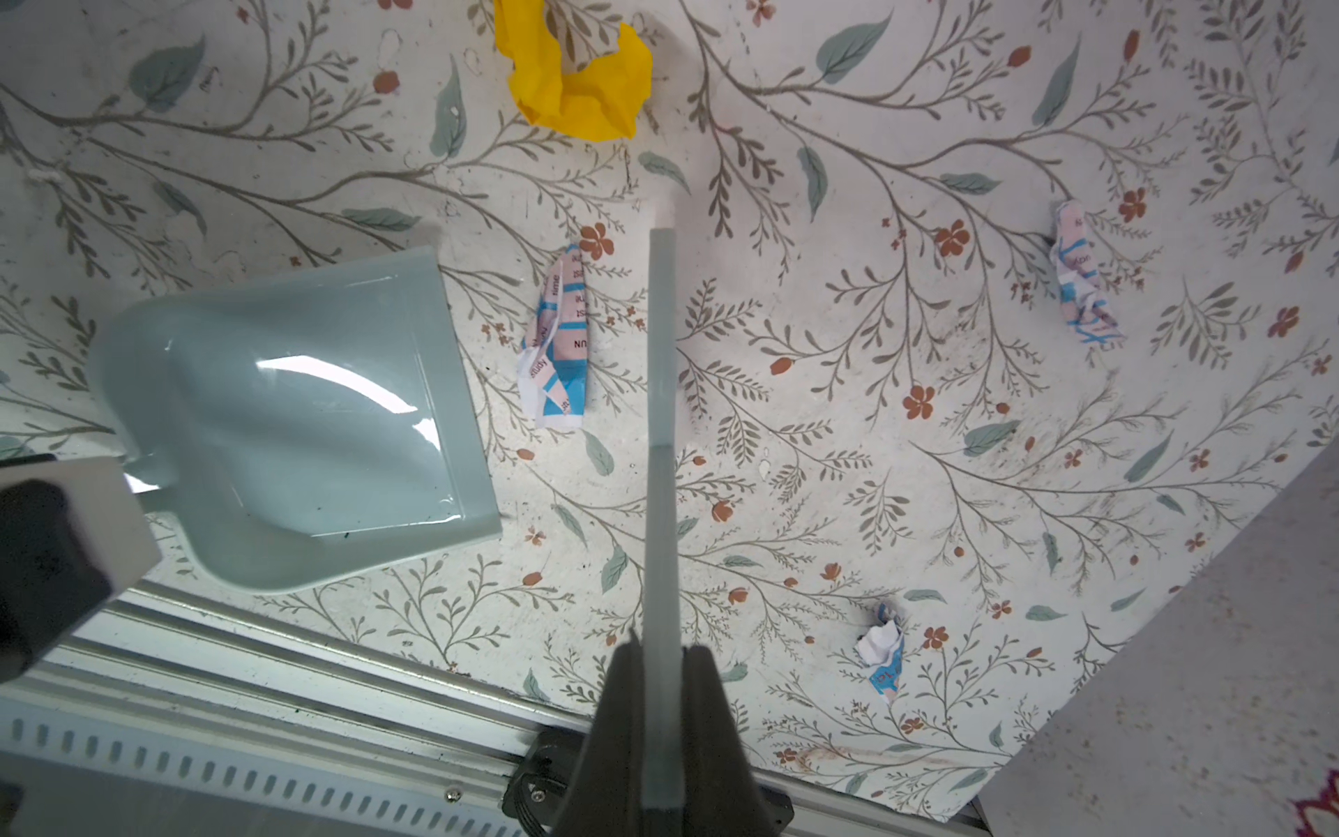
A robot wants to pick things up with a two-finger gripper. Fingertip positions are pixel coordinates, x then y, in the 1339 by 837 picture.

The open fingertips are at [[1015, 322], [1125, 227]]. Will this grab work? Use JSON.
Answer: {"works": true}

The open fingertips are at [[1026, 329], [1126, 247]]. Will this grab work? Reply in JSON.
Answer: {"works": true}

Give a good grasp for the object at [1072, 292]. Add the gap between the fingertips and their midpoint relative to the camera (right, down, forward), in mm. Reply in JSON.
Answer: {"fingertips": [[1034, 322], [1118, 257]], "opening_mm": 45, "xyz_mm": [200, -54, 228]}

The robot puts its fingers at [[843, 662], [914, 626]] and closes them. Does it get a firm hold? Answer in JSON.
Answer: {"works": true}

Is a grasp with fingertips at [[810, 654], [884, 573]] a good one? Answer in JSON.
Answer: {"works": false, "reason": "slips"}

